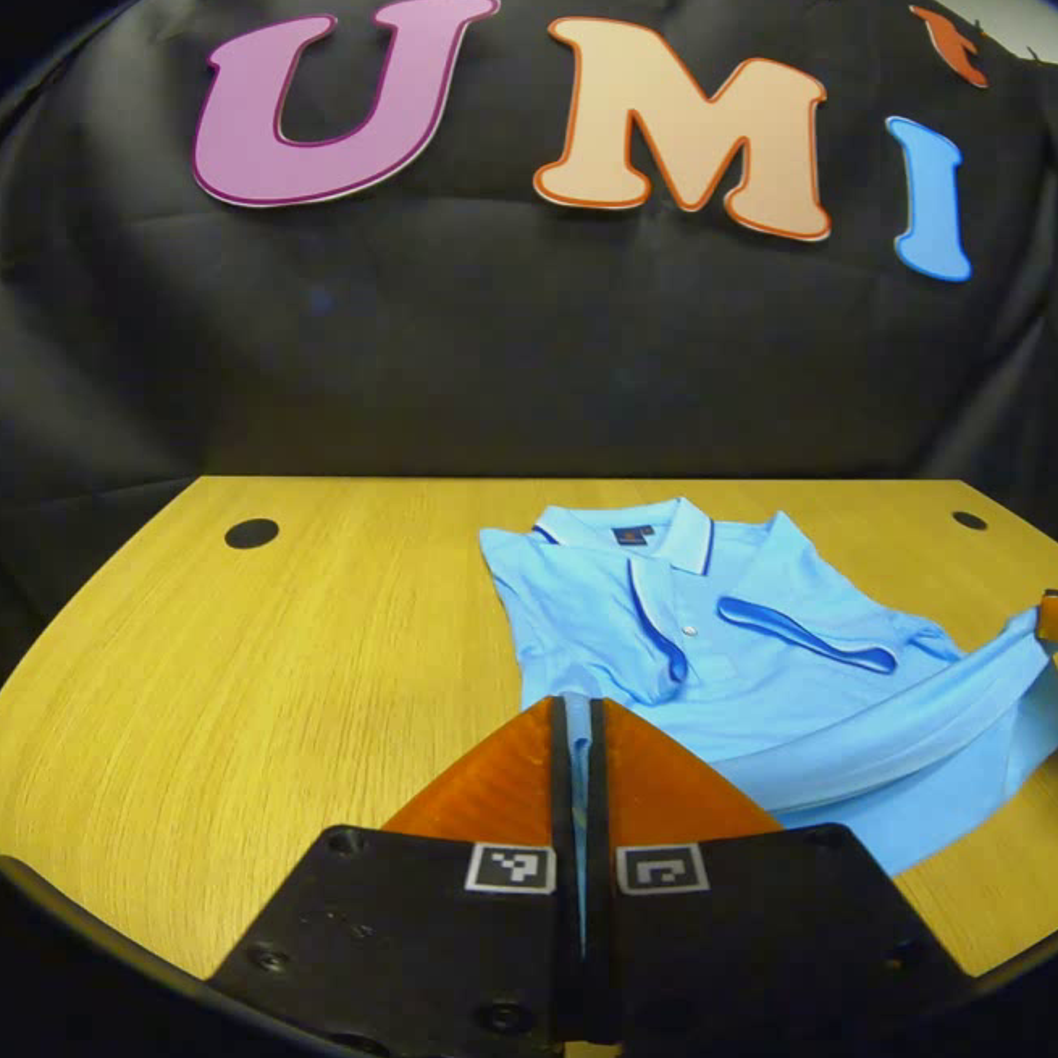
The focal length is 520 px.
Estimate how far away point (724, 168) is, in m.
0.412
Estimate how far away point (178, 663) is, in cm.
24.4
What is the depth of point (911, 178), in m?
0.437
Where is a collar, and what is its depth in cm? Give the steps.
Location: (572, 527)
Opposite edges: (555, 507), (711, 540)
Apparent size = √((711 − 555)² + (540 − 507)²) = 159 px
True size ≈ 15.0 cm
Distance = focal length × true size / apparent size = 520 × 15.0 / 159 = 49.1 cm
